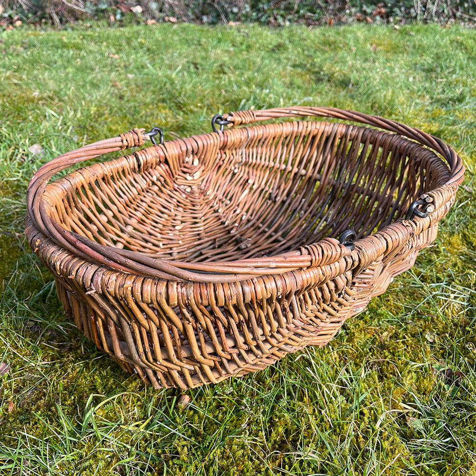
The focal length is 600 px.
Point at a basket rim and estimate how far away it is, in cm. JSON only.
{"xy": [249, 264], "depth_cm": 58.6}
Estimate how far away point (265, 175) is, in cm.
98.9
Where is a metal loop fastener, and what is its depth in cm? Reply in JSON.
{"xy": [416, 209], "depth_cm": 69.7}
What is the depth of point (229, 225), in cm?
95.8
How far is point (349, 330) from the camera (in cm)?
81.6
